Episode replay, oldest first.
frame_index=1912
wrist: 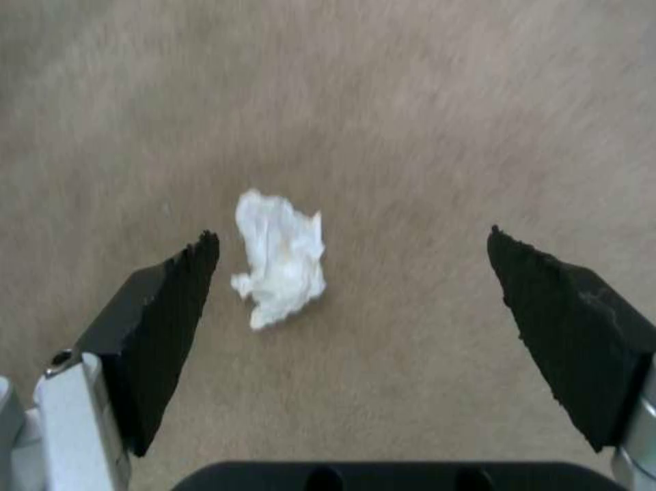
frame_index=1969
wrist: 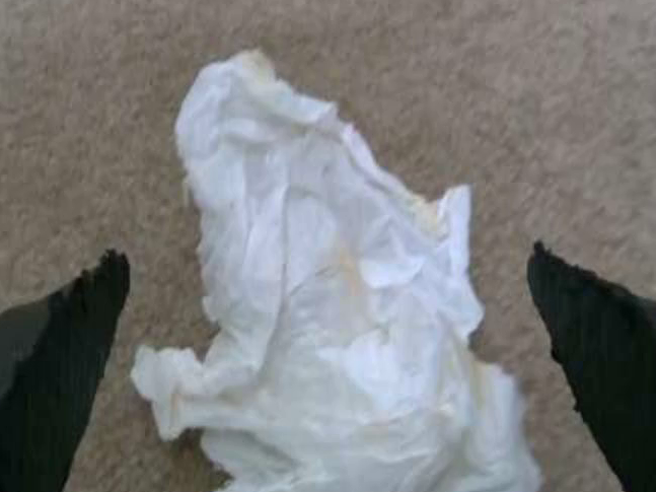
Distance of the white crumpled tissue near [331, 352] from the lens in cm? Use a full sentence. The white crumpled tissue near [331, 352] sits 11.7cm from the camera.
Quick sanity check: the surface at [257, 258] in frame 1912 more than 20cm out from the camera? Yes
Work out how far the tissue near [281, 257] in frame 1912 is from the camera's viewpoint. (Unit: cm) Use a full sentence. The tissue near [281, 257] in frame 1912 is at a depth of 33.5cm.
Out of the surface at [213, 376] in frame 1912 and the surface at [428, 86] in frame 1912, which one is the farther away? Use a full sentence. Between the surface at [213, 376] in frame 1912 and the surface at [428, 86] in frame 1912, the object deeper in the scene is the surface at [428, 86] in frame 1912.
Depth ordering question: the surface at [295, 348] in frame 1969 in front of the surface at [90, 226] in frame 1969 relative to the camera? Yes
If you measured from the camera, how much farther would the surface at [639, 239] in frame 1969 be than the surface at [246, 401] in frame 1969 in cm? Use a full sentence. Depth-wise, the surface at [639, 239] in frame 1969 exceeds the surface at [246, 401] in frame 1969 by 4.3cm.
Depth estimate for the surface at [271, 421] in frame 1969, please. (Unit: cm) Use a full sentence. Seen from the camera, the surface at [271, 421] in frame 1969 lies at a depth of 11.1cm.
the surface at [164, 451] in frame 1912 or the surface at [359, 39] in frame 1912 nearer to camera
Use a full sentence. Looking at the surface at [164, 451] in frame 1912 and the surface at [359, 39] in frame 1912, the camera sits closer to the surface at [164, 451] in frame 1912.
